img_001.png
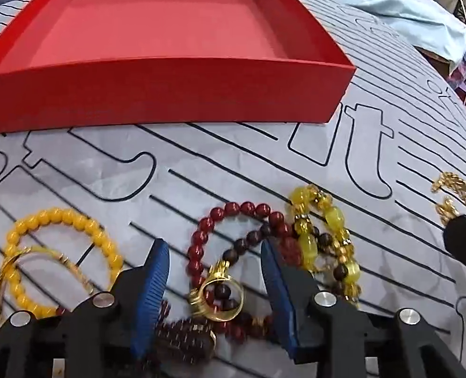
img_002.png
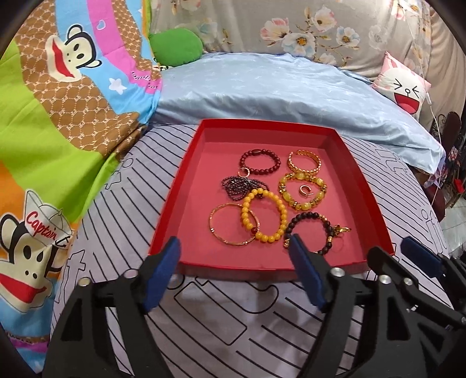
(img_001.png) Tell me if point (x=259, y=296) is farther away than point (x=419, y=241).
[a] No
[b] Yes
a
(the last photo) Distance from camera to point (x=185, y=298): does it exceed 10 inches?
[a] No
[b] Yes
a
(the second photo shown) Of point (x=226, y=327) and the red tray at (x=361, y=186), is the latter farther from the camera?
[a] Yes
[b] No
a
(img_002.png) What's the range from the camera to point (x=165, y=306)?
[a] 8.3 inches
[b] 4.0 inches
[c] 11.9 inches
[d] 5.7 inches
d
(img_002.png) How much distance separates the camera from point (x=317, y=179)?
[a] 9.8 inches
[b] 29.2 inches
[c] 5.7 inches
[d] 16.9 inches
a
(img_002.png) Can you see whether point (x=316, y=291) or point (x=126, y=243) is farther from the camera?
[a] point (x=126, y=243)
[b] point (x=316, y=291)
a
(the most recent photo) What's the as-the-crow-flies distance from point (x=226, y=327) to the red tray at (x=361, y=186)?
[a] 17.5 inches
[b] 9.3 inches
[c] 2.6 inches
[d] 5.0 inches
b
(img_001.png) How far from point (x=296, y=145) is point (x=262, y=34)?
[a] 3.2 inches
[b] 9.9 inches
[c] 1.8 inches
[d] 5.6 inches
d
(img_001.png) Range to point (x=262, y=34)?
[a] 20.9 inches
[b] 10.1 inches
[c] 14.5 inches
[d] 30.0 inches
b
